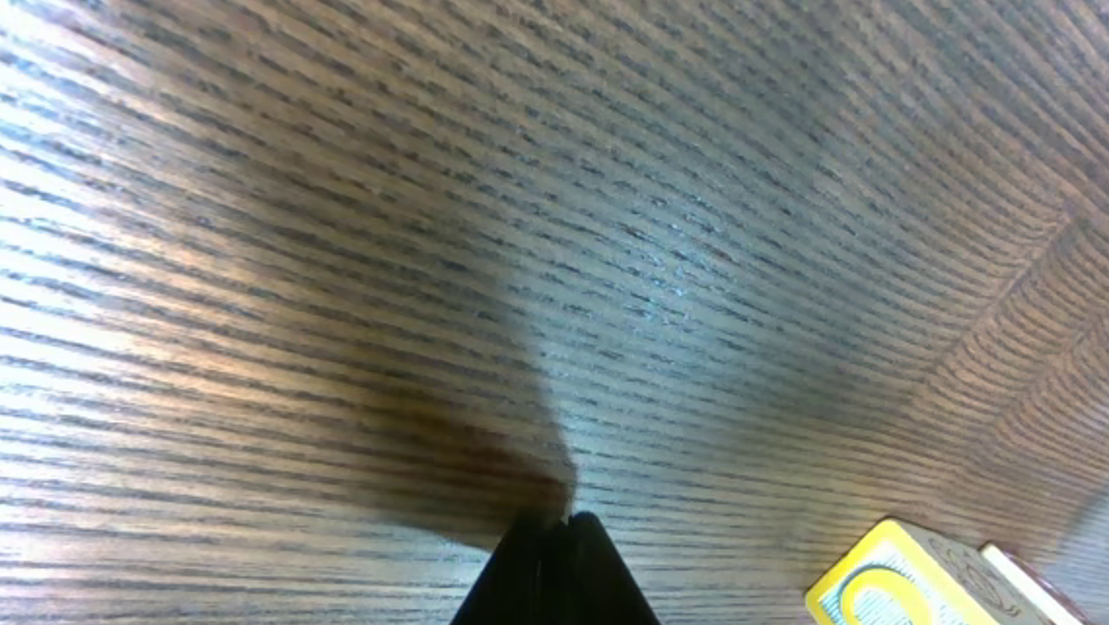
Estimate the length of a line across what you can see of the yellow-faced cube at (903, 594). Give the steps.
Real size ≈ 5.0 cm
Edge pixels: (806, 594), (1020, 594)
Apparent size = 1020 - 806 = 214 px
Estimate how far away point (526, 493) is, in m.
0.093
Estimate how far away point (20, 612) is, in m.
0.073
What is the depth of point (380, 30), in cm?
5.4
